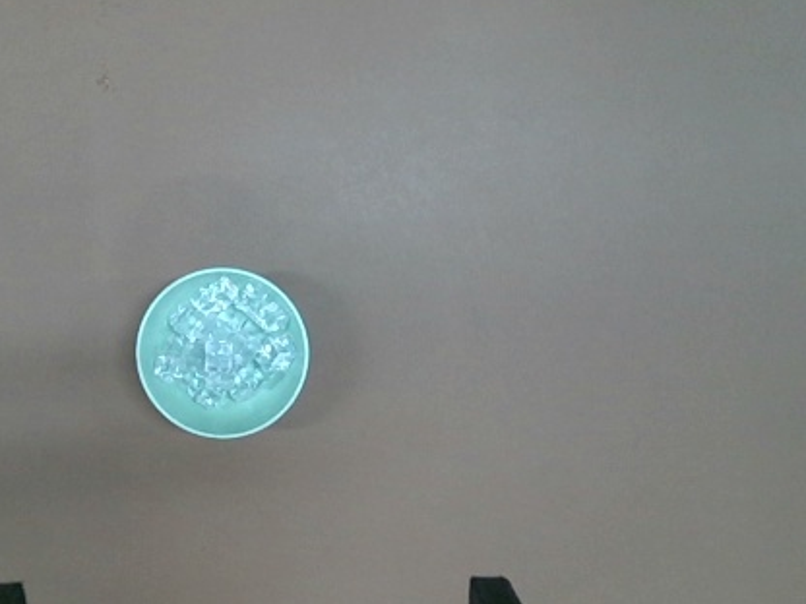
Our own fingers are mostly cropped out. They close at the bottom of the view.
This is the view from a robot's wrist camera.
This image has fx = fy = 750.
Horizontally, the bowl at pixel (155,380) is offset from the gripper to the left.
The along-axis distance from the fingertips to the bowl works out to 436 mm.
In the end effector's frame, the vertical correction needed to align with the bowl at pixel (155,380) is 39 mm down.
